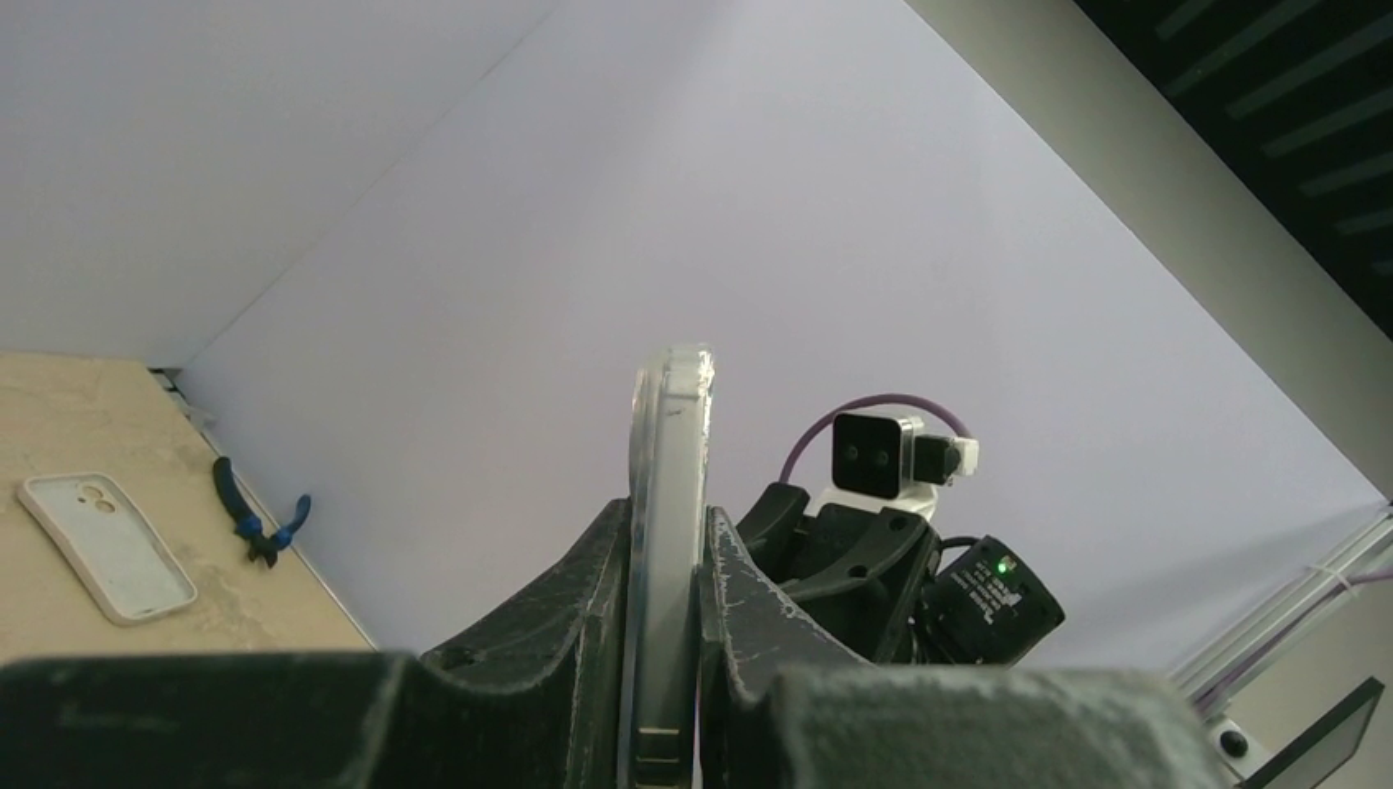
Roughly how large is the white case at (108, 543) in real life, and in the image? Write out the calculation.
Actual size ≈ 15.4 cm
Endpoints: (59, 476), (161, 615)
Size in pixels = √((161 − 59)² + (615 − 476)²) = 172 px
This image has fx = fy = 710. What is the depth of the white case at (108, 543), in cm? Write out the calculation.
Distance from the camera = focal length × actual size / size in pixels = 710 × 15.4 / 172 = 63.6 cm
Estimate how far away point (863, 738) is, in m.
0.03
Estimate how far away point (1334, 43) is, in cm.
177.3
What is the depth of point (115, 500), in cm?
63.4
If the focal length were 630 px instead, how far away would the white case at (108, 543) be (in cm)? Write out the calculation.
Distance from the camera = focal length × actual size / size in pixels = 630 × 15.4 / 172 = 56.4 cm
